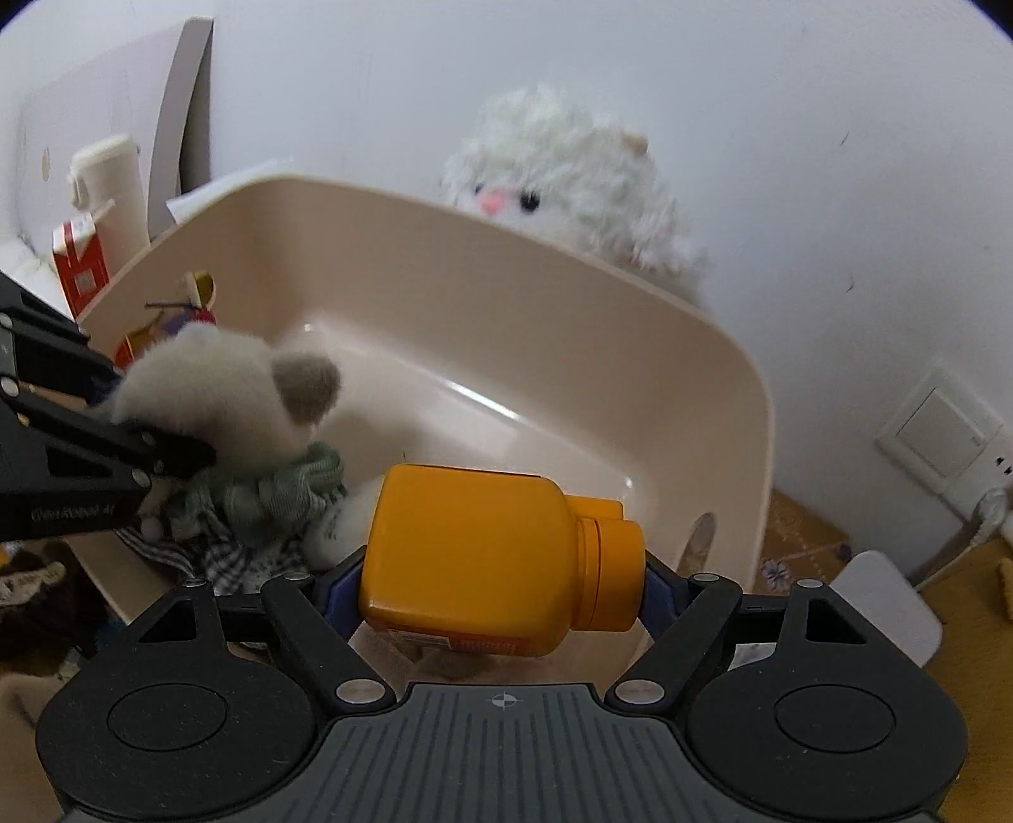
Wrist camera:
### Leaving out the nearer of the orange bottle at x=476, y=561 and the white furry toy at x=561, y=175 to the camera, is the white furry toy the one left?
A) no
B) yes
B

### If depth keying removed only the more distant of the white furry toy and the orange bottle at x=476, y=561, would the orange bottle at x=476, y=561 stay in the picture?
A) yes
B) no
A

